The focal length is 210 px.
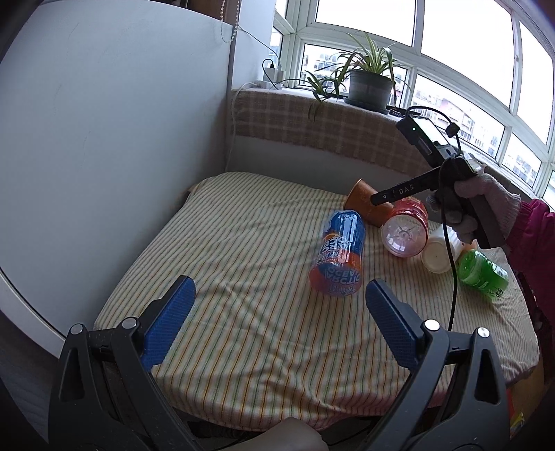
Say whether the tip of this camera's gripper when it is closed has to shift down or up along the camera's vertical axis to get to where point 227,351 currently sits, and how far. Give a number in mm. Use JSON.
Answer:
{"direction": "down", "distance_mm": 99}

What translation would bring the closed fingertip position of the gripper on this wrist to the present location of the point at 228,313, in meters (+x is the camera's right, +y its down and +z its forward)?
(-0.056, 0.071, 0.089)

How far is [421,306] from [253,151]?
0.540 meters

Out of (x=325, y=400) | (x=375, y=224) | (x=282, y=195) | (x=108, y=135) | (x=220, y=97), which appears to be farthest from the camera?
(x=220, y=97)

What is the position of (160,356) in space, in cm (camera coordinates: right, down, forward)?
(-4.8, 5.6, 6.4)

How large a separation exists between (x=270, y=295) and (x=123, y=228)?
0.268m

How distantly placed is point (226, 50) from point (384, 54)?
44.2 centimetres

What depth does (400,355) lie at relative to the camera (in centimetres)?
6.3

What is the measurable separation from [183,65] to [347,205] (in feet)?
1.384

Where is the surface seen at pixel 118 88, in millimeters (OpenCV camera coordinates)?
(-227, -187, 194)

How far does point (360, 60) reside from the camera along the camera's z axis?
437 mm

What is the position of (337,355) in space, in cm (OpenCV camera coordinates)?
(6.3, 14.5, 18.9)

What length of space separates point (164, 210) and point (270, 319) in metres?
0.319

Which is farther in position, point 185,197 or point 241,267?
point 185,197

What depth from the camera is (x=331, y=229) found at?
0.283m

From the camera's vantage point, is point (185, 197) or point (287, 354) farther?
point (185, 197)

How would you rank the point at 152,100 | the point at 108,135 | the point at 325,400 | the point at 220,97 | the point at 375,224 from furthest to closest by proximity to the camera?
the point at 220,97, the point at 375,224, the point at 152,100, the point at 108,135, the point at 325,400

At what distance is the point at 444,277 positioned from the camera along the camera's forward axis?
0.290 meters

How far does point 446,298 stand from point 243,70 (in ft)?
2.374

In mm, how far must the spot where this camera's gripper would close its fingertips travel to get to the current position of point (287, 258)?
168

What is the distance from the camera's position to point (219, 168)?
1.926 ft

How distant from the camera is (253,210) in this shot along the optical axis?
1.242 ft

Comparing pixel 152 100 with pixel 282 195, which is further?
pixel 282 195

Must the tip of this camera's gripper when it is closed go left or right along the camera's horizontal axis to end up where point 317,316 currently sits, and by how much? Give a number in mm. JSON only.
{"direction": "right", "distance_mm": 46}

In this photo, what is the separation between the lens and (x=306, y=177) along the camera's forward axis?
580 mm

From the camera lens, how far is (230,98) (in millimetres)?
502

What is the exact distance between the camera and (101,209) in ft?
0.776
